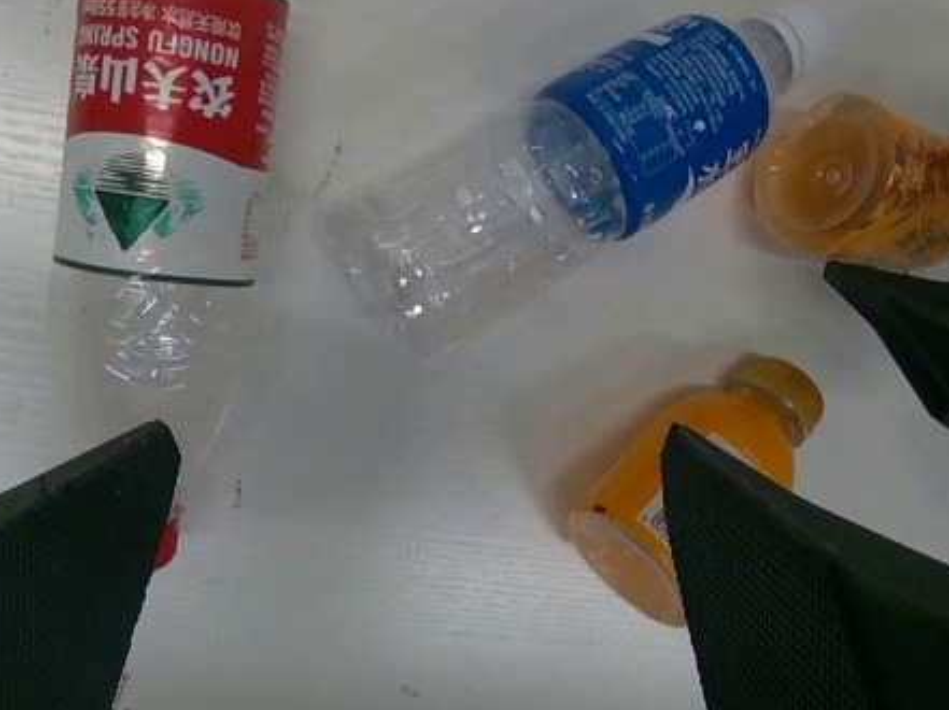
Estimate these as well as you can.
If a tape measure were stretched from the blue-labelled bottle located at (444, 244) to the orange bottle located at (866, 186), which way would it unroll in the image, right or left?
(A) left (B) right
B
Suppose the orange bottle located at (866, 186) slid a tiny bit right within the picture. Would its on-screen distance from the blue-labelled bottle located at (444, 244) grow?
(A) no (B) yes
B
